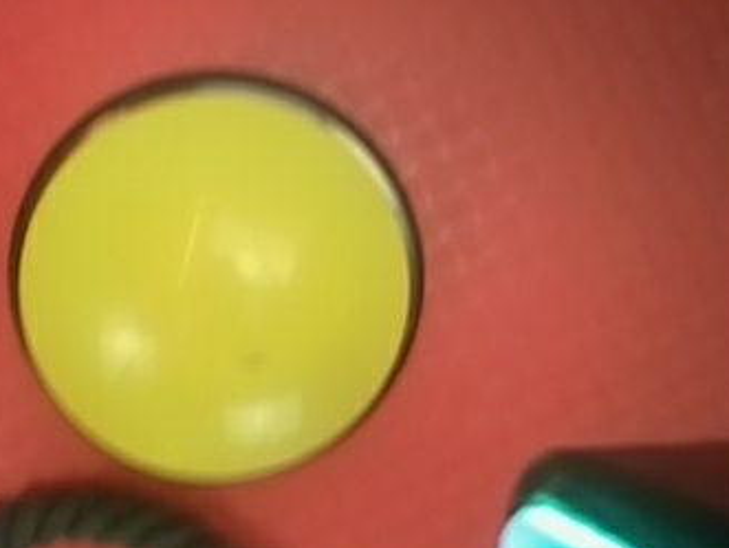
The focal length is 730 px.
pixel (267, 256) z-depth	12.5 centimetres.
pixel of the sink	Sink not found.
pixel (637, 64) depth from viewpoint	17.0 centimetres.
